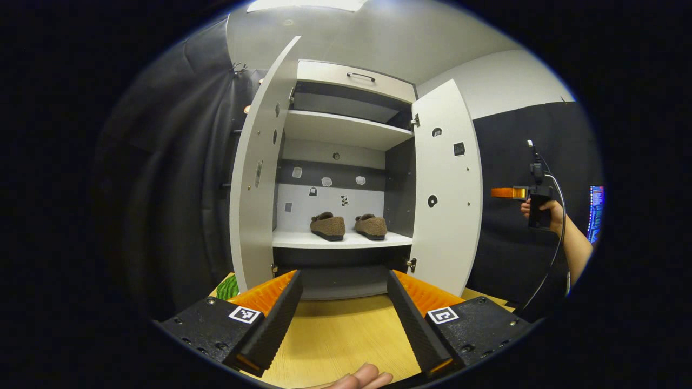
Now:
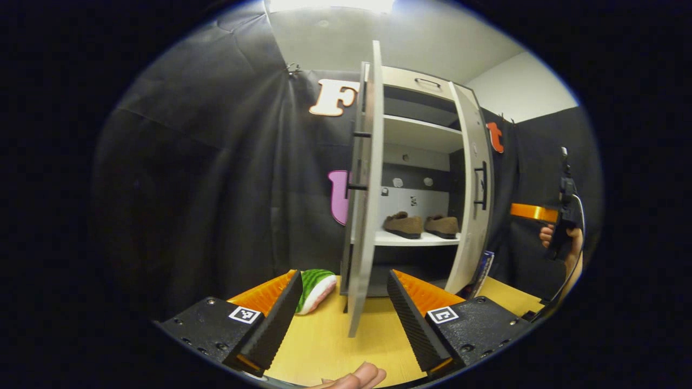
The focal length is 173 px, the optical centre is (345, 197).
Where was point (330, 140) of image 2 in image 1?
hidden
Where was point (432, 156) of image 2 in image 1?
[366, 154]
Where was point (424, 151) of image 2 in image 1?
[356, 148]
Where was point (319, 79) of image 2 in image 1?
[260, 78]
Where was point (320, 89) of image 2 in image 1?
[257, 88]
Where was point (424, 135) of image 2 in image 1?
[351, 131]
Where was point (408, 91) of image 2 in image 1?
[338, 86]
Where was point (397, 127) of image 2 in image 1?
[320, 123]
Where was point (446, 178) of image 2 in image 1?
[381, 176]
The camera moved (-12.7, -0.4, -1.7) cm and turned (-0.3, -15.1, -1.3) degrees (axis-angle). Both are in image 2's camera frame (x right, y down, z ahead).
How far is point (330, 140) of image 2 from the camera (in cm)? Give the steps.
In image 1: hidden, so can't triangulate
Depth: about 82.5 cm
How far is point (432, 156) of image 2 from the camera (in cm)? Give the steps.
In image 1: (366, 154)
Lens distortion: too large to triangulate
Depth: about 75.5 cm
